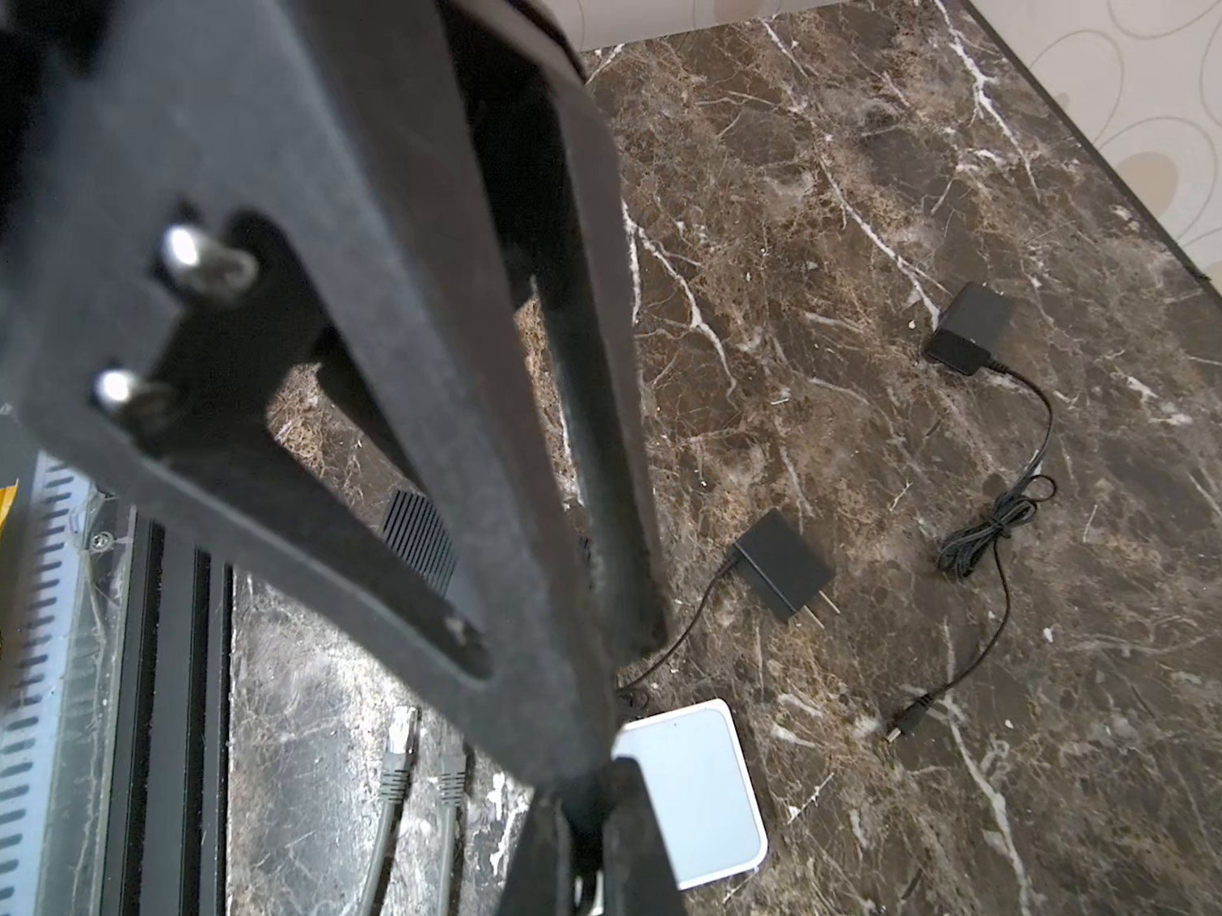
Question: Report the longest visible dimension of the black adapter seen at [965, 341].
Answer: 0.056 m

